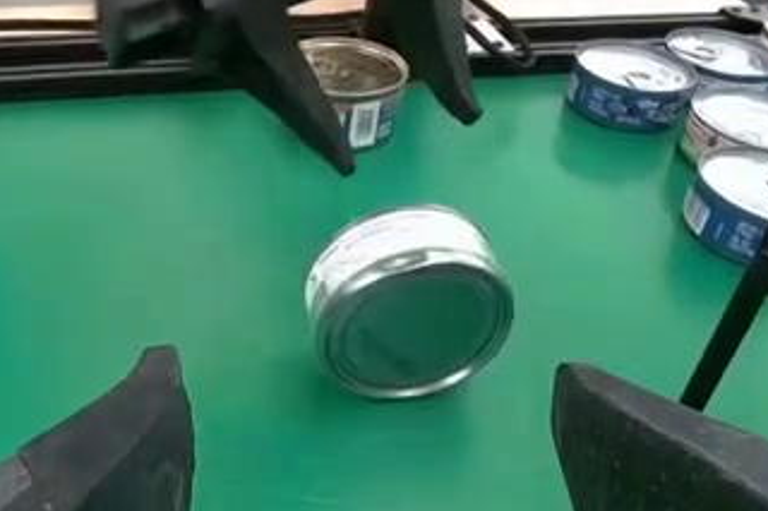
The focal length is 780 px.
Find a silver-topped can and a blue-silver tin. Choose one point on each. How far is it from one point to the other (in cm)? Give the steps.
Silver-topped can: at (740, 118), depth: about 50.5 cm
Blue-silver tin: at (632, 82), depth: about 54.0 cm
Difference in the image plane: about 6.4 cm
Depth difference = 54.0 - 50.5 = 3.5 cm
Straight-line distance = sqrt(difference in the image plane^2 + depth difference^2) = sqrt(6.4^2 + 3.5^2) = 7.3 cm
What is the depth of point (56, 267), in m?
0.40
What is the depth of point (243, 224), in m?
0.44
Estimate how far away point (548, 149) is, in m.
0.53
